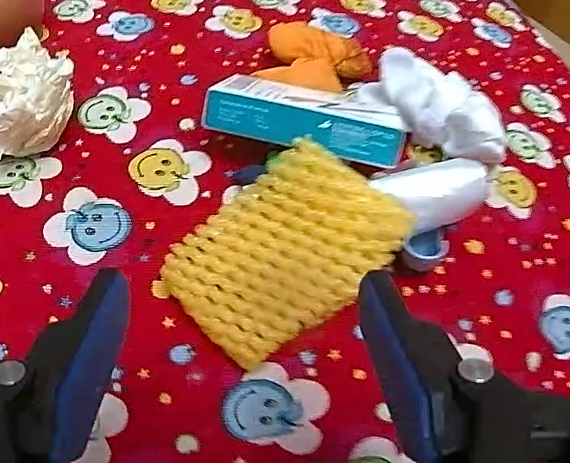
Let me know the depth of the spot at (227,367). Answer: 179 mm
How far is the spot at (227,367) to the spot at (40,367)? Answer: 106 mm
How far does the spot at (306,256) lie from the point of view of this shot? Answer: 176 mm
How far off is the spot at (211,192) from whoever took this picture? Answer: 222 mm
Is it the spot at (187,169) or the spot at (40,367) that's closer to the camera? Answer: the spot at (40,367)
